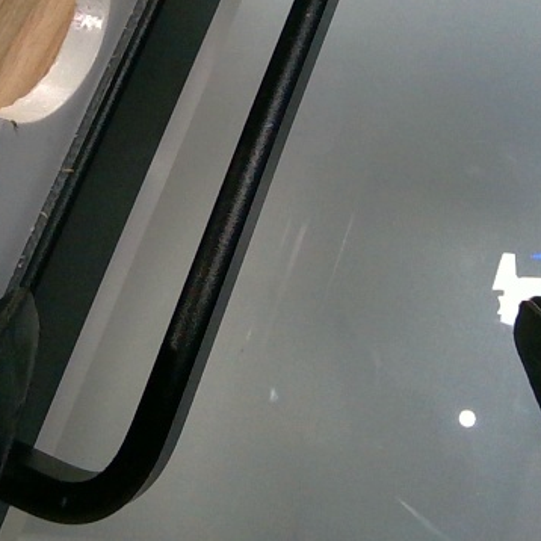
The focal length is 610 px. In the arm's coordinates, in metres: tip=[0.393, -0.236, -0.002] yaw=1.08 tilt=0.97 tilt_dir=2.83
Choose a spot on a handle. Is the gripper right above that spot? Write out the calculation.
Handle: at (266, 147)
Going straight down, the gripper lands at: (333, 405)
Offset right in the image ~ 0.000 m
Offset up in the image ~ 0.033 m
Image right, in the arm's axes = (cos(yaw), sin(yaw)) = (cos(1.08), sin(1.08)) = (0.471, 0.882)
Image up, in the arm's axes = (-sin(yaw), cos(yaw)) = (-0.882, 0.471)
Move = offset right * image right + offset up * image up = 0.000 * (0.471, 0.882) + 0.033 * (-0.882, 0.471) = (-0.029, 0.016) m
New position = tip + move = (0.393, -0.236) + (-0.029, 0.016) = (0.364, -0.220) m
Length of the move = sqrt((-0.029)**2 + 0.016**2) = 0.033 m
Lined up (within 0.02 m)? 0.033 >= 0.02, so no
